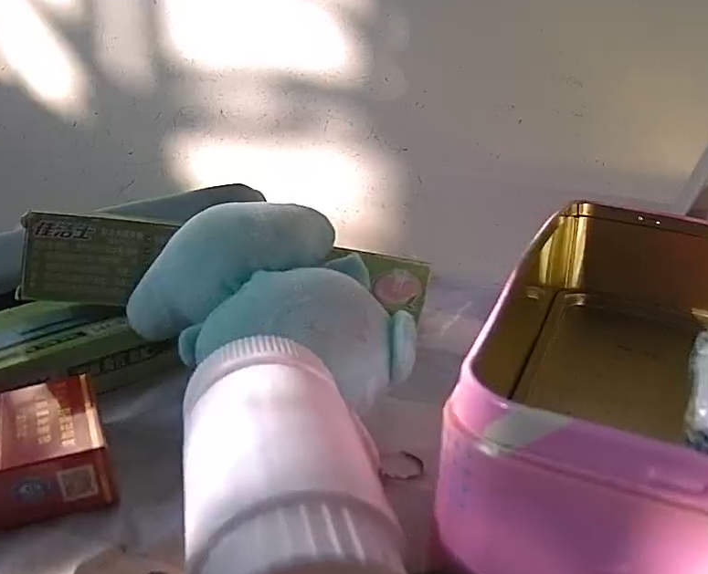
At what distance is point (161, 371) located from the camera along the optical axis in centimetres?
29.9

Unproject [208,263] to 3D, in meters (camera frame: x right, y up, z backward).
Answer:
(-0.054, 0.010, -0.251)

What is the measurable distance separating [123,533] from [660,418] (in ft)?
0.739

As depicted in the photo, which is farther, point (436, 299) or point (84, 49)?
point (84, 49)

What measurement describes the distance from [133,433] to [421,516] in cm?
11.6

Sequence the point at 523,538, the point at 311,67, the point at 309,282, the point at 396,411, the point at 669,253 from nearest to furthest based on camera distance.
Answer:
1. the point at 523,538
2. the point at 309,282
3. the point at 396,411
4. the point at 669,253
5. the point at 311,67

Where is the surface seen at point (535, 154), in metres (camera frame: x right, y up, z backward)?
(0.115, 0.087, -0.420)

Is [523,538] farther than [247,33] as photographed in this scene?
No

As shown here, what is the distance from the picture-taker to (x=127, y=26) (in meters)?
0.456

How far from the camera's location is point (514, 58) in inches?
15.88

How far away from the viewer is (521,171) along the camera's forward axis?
426 millimetres

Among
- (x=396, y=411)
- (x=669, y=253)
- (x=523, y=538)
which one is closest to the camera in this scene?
(x=523, y=538)

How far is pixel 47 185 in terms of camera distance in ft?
1.701

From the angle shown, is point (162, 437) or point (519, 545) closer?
point (519, 545)

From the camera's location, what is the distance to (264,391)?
15.6 centimetres

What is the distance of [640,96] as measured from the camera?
0.389 metres

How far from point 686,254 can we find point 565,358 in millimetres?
121

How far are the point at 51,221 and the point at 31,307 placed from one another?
0.056 m

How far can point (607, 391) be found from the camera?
11.61 inches

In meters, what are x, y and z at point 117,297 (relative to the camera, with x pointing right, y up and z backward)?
(-0.106, -0.003, -0.294)

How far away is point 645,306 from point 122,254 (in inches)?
11.75

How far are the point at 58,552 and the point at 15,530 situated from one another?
2.1 cm

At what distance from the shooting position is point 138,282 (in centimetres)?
29.7
